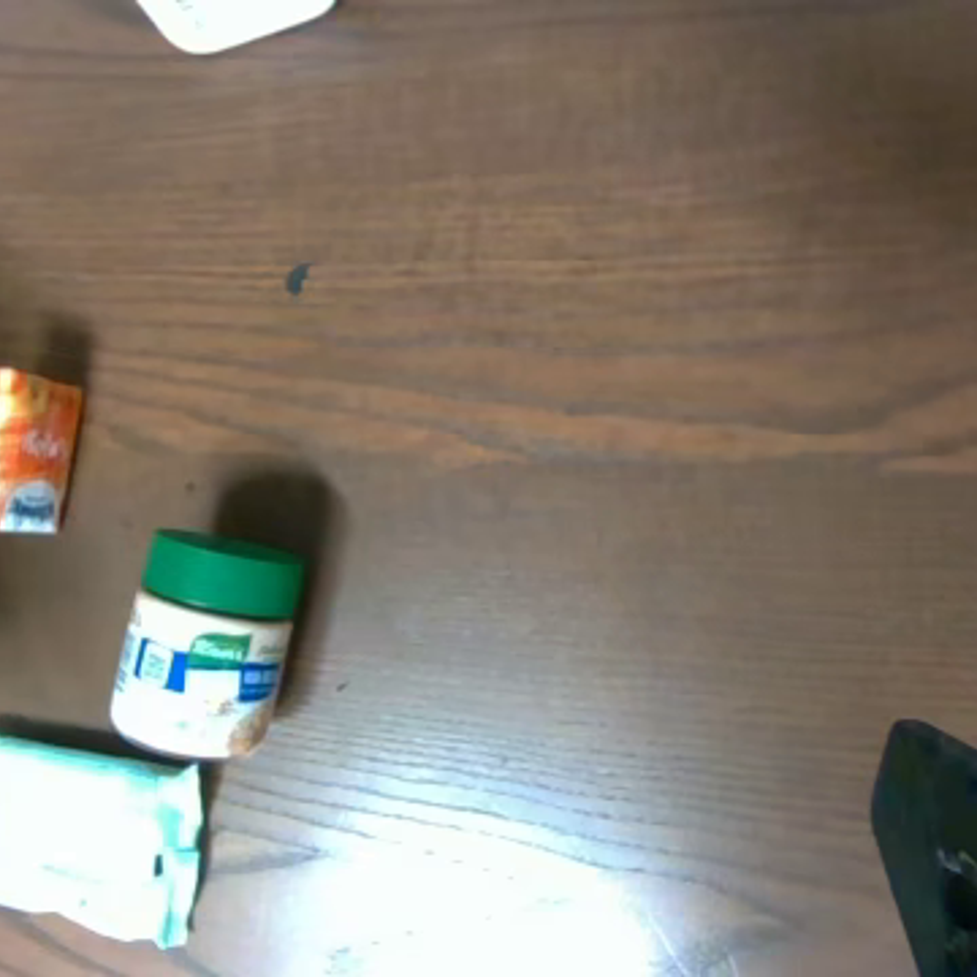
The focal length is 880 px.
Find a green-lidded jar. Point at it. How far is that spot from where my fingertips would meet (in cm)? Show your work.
Where the fingertips would meet: at (413, 807), depth ≈ 9.5 cm
Green-lidded jar: at (221, 584), depth ≈ 34.9 cm
Forward = object depth - fingertip depth = 34.9 - 9.5 = 25.4 cm
Right of the fingertips ≈ -7.6 cm
Down from the fingertips ≈ 0.5 cm
Straight-line distance = √(forward² + right² + down²) = √(25.4² + (-7.6)² + 0.5²) = 26.5 cm
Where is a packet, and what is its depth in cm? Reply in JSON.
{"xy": [17, 432], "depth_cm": 40.4}
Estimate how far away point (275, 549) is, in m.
0.409
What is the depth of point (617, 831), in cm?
36.0
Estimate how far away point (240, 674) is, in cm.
35.4
